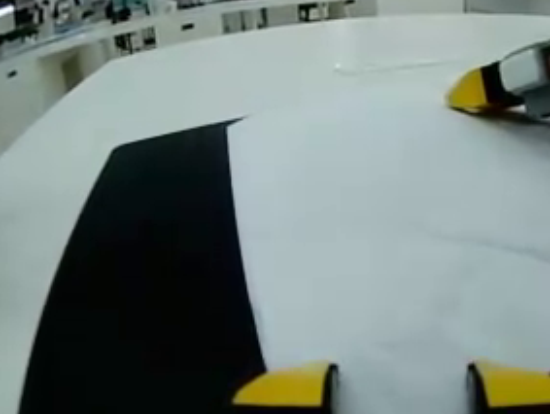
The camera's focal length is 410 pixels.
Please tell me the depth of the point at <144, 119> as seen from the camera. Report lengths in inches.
17

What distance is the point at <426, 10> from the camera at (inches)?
100

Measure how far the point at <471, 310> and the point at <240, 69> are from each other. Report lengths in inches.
20

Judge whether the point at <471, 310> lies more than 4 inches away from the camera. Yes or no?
yes

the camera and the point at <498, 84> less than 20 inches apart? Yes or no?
yes

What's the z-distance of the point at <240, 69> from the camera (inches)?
22

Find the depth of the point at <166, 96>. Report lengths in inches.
20

